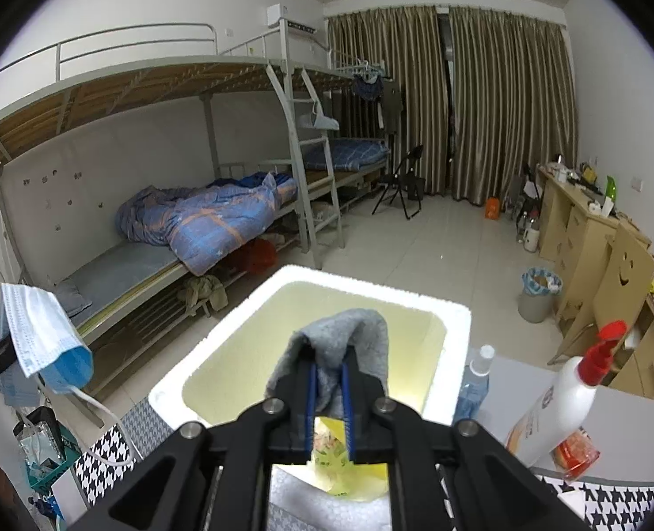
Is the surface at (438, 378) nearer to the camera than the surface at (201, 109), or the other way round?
the surface at (438, 378)
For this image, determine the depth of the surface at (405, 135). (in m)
around 3.19 metres
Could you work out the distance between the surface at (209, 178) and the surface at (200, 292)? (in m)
around 1.28 metres
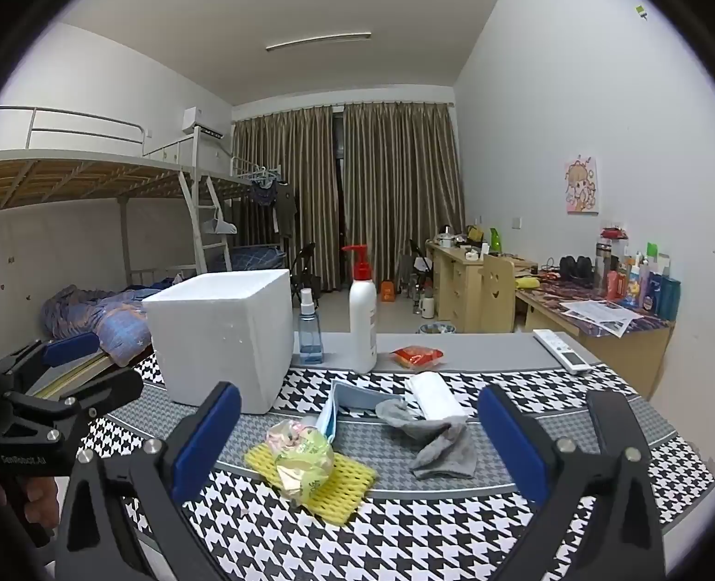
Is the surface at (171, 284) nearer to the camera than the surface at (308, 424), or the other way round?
the surface at (308, 424)
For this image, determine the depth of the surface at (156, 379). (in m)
around 0.39 metres
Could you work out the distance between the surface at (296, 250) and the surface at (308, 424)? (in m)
around 3.82 metres
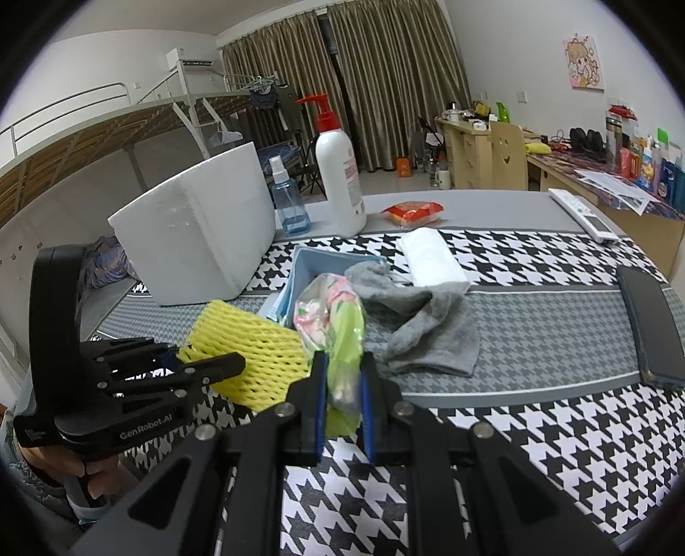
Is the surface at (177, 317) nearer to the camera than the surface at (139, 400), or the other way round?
the surface at (139, 400)
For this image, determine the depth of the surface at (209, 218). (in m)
around 0.25 metres
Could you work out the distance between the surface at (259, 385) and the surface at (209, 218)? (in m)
around 0.18 metres
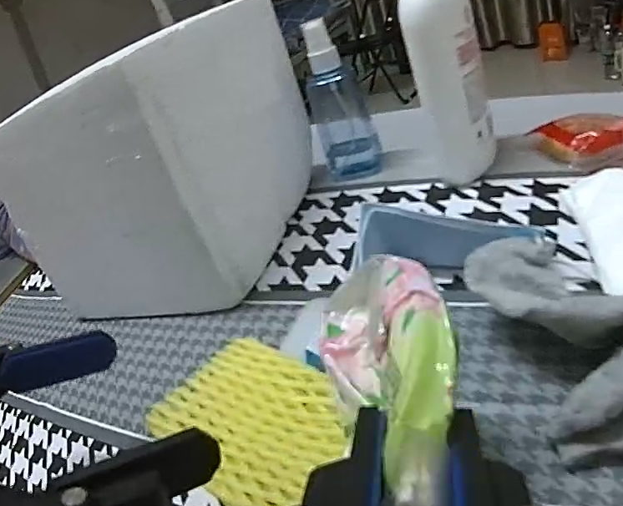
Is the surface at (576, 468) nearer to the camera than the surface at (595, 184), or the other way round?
the surface at (576, 468)
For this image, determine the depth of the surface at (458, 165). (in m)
around 0.33 metres
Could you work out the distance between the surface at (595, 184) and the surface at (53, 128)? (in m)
around 0.31 metres
